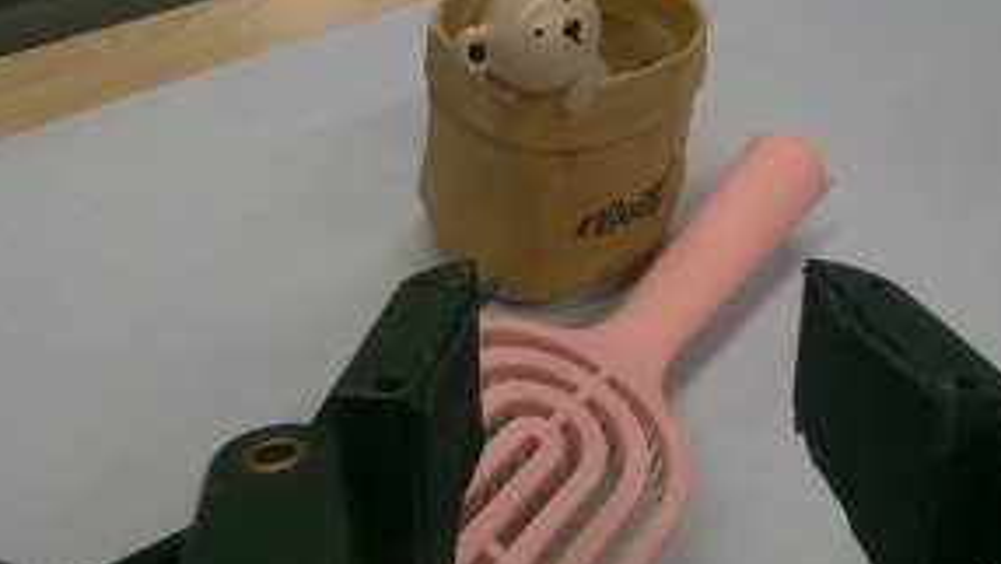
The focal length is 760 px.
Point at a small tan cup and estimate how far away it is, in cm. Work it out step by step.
Pixel: (551, 183)
Edge pixels: (427, 121), (682, 134)
Size in the image = sqrt((682 - 427)^2 + (134 - 121)^2) = 255 px
Actual size ≈ 7.2 cm
Distance from the camera = focal length * actual size / size in the image = 760 * 7.2 / 255 = 21.5 cm
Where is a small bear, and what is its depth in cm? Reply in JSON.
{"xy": [530, 47], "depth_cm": 16.5}
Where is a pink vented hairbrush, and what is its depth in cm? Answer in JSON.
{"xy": [575, 499], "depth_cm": 16.2}
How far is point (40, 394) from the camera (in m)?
0.206
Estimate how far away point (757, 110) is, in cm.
31.7
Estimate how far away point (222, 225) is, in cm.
25.4
